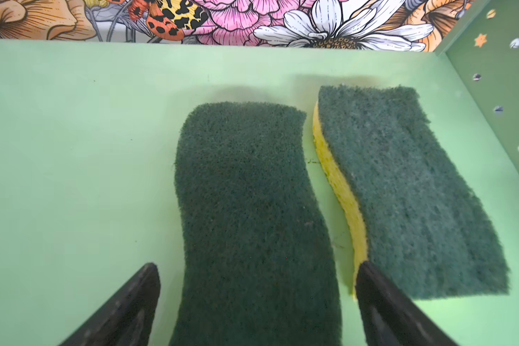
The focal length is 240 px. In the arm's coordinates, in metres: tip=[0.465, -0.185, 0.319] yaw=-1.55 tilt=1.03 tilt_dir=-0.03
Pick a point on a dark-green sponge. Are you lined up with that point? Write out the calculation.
Dark-green sponge: at (259, 309)
Spot straight below the gripper: (257, 279)
Error right in the picture ≈ 0.001 m
Error up in the picture ≈ -0.009 m
Picture right, in the arm's axes = (cos(yaw), sin(yaw)) = (cos(-1.55), sin(-1.55)) = (0.021, -1.000)
Picture up, in the arm's axes = (-sin(yaw), cos(yaw)) = (1.000, 0.021)
Move = error right · picture right + error up · picture up = 0.001 · (0.021, -1.000) + (-0.009) · (1.000, 0.021) = (-0.009, -0.001) m
New position = tip + move = (0.465, -0.185) + (-0.009, -0.001) = (0.456, -0.186) m
Length of the move = √((-0.009)² + (-0.001)²) = 0.009 m
Lined up (within 0.02 m)? 0.009 < 0.02, so yes
